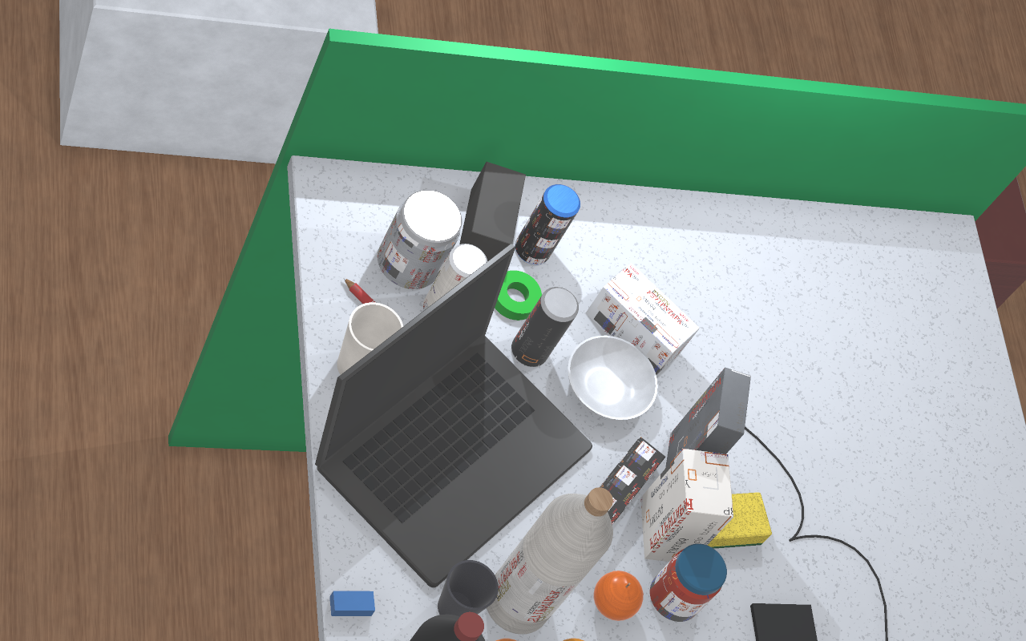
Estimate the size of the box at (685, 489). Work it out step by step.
True span ~ 13.0 cm
Opposite edges: (683, 449), (689, 545)
Apparent span = sqrt((689 - 683)**2 + (545 - 449)**2) = 96 px
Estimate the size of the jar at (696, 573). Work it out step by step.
True span ~ 11.4 cm
Opposite edges: (658, 611), (718, 552)
Apparent span = sqrt((718 - 658)**2 + (611 - 552)**2) = 84 px
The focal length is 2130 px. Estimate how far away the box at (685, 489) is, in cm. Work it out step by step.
Depth = focal length * true span / apparent span = 2130 * 13.0 / 96 = 288.4 cm
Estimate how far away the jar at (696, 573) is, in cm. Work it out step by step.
Depth = focal length * true span / apparent span = 2130 * 11.4 / 84 = 289.1 cm
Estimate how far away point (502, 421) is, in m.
2.828
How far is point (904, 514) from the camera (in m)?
2.972
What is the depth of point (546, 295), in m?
2.801
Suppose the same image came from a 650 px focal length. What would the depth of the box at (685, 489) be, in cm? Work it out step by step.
Depth = focal length * true span / apparent span = 650 * 13.0 / 96 = 88.0 cm
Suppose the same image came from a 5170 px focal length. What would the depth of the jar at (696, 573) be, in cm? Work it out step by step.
Depth = focal length * true span / apparent span = 5170 * 11.4 / 84 = 701.6 cm
